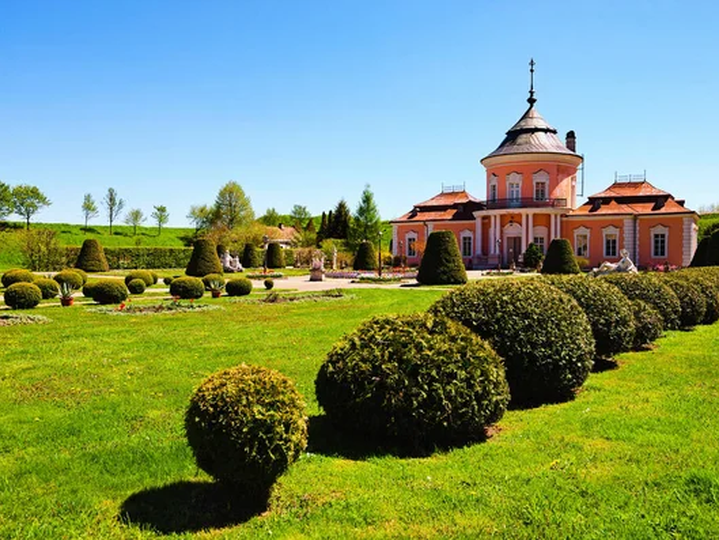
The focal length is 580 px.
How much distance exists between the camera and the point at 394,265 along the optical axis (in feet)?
148

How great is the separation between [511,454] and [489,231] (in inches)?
1576

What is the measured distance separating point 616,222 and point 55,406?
130 ft

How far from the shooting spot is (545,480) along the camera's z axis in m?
4.43

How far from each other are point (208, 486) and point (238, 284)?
1728 centimetres

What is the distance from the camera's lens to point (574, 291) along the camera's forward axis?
869cm

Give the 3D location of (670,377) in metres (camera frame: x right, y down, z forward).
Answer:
(4.33, 1.49, 8.14)

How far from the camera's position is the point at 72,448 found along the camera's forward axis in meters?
5.13

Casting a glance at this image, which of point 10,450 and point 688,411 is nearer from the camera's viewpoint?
point 10,450

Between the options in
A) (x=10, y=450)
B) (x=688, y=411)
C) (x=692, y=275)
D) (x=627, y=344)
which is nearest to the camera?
(x=10, y=450)

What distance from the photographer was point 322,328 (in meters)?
12.6

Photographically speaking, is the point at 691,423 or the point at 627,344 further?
the point at 627,344

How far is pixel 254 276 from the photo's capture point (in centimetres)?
3522

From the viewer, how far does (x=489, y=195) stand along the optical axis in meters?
45.0

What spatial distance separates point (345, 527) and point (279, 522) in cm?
45

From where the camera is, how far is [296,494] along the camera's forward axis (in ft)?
13.9

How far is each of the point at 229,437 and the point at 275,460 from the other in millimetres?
350

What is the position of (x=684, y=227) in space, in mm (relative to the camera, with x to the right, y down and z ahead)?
(21034, -2729, 37902)

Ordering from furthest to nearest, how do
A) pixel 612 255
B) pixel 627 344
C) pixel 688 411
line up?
pixel 612 255 → pixel 627 344 → pixel 688 411

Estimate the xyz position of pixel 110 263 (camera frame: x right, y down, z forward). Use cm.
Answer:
(-1969, -54, 4536)

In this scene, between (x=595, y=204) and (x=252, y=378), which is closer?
(x=252, y=378)

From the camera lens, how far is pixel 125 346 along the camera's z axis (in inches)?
403

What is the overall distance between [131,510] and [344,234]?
6741 cm
